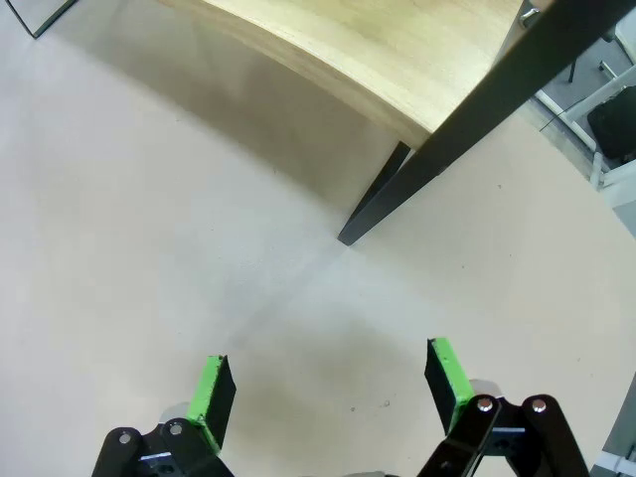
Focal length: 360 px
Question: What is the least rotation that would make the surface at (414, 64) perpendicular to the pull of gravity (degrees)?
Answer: approx. 1°

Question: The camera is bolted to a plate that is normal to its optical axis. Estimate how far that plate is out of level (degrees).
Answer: approx. 13°

